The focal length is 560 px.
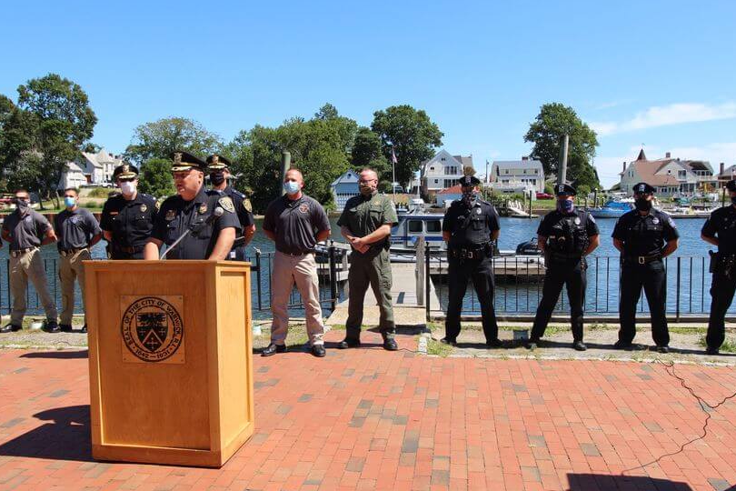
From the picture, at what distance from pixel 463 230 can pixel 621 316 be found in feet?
6.94

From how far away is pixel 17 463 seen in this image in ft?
11.9

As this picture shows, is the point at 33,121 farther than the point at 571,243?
Yes

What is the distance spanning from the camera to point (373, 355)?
615cm

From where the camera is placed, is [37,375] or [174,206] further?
[37,375]

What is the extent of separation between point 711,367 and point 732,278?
116cm

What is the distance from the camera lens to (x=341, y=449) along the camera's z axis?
12.6 feet

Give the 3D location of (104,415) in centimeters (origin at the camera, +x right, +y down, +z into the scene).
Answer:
(-169, 110, 361)

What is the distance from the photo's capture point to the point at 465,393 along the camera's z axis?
496 cm

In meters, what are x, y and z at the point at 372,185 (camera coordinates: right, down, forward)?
(0.05, -0.69, 6.41)

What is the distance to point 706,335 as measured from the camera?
6973 millimetres

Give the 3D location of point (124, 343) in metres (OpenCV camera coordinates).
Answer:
(-1.53, 0.61, 3.51)

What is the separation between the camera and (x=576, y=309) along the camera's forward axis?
21.8 ft

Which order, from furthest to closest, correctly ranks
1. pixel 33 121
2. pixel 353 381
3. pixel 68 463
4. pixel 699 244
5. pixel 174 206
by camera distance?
pixel 33 121 > pixel 699 244 > pixel 353 381 > pixel 174 206 > pixel 68 463

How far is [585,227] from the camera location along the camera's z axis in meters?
6.62

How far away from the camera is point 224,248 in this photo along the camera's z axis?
4.15 meters

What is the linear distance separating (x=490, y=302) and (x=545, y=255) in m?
0.91

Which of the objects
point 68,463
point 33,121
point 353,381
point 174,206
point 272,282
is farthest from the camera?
point 33,121

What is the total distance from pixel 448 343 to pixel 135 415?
160 inches

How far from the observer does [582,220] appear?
6644 millimetres

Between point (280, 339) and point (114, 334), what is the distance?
115 inches

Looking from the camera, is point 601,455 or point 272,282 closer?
point 601,455

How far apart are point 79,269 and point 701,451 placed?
7307mm
